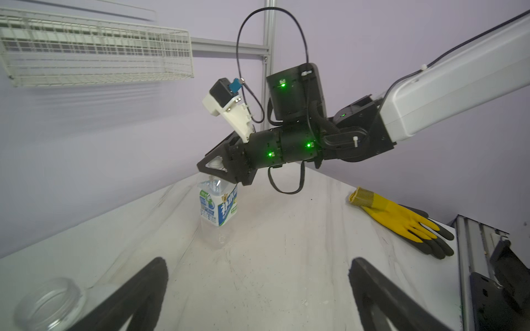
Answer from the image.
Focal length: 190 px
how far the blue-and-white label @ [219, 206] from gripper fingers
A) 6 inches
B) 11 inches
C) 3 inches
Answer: B) 11 inches
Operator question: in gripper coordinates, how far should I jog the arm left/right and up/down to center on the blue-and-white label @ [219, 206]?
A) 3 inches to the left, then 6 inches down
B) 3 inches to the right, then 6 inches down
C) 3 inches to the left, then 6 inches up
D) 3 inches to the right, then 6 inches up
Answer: A) 3 inches to the left, then 6 inches down
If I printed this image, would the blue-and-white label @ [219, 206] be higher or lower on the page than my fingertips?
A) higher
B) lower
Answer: A) higher
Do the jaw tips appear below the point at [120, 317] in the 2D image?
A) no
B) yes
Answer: A) no
